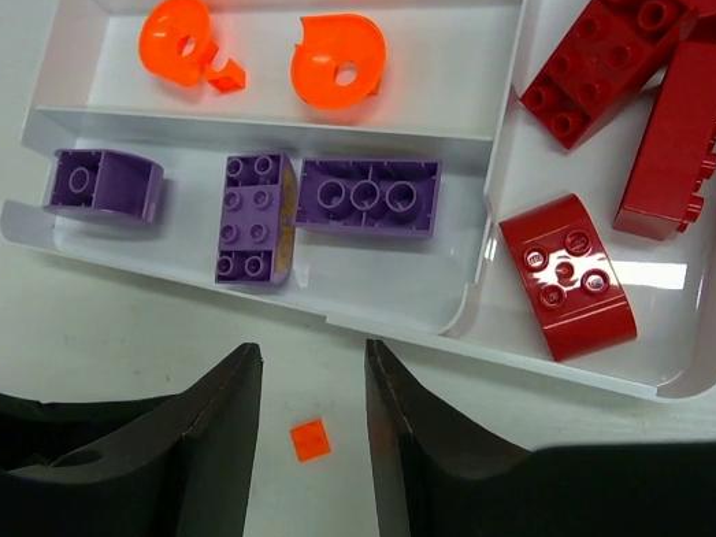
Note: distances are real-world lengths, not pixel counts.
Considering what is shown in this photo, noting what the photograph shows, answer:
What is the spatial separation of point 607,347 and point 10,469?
0.225 metres

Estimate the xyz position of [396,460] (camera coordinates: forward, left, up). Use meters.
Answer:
(0.074, -0.005, -0.027)

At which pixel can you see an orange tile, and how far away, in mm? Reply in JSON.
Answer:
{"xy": [312, 437], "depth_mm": 250}

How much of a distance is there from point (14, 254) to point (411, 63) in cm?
27.1

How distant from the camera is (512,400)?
0.744 ft

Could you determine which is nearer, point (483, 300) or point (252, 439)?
point (252, 439)

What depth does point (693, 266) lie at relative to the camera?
0.212 meters

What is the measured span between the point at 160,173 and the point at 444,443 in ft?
0.805

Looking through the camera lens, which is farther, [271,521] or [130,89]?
[130,89]

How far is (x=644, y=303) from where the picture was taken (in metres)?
0.215

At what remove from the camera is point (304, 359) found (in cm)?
25.9

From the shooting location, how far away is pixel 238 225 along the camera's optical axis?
0.839ft

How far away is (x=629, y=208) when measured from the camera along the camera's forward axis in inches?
7.63

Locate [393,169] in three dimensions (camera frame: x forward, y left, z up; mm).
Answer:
(235, -15, 42)

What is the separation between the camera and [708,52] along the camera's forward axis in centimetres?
19.3

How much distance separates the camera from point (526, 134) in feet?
0.787

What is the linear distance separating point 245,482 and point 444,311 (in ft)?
0.449
